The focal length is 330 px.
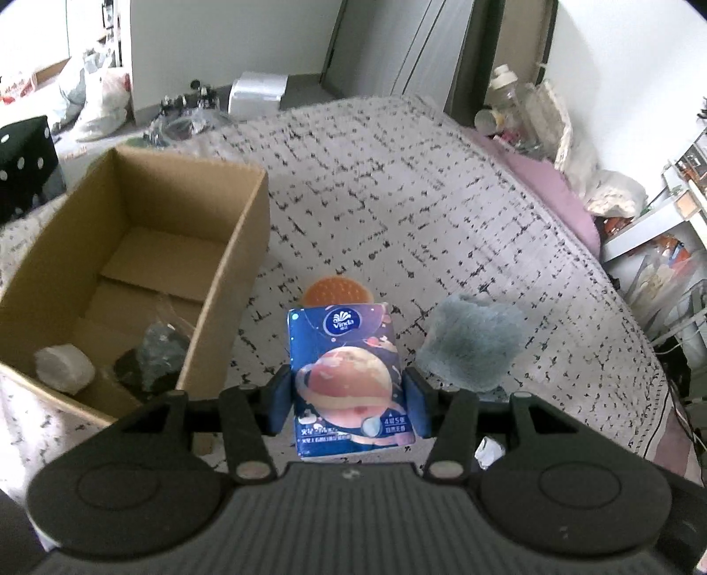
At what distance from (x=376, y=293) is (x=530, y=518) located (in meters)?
0.270

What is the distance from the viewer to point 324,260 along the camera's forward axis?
0.313 meters

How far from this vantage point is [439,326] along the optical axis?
0.239m

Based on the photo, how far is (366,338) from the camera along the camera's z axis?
0.138m

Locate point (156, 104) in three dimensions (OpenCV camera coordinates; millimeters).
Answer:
(-757, -748, 962)

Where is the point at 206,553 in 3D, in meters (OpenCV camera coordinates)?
(-0.022, 0.040, 0.035)

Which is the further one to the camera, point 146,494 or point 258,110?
point 258,110

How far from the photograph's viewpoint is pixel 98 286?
0.234 metres

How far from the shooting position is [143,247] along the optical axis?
10.40 inches

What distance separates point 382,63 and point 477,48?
745 mm

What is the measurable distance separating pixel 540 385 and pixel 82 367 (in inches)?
15.97

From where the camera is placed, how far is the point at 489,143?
0.555 m

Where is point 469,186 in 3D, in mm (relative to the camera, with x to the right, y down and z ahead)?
(169, -154, 426)

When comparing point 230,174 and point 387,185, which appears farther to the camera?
point 387,185

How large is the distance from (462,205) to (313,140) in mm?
213

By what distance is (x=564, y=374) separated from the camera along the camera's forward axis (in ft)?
0.993

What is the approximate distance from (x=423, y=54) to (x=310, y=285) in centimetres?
113.6

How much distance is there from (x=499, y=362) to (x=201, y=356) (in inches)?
7.58

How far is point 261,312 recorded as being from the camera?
0.888 feet

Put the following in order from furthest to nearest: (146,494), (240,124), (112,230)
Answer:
1. (240,124)
2. (112,230)
3. (146,494)

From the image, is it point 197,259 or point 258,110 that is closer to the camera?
point 197,259

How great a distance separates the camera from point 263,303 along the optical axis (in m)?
0.276

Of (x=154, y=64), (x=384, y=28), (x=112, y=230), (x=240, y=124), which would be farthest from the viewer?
(x=384, y=28)
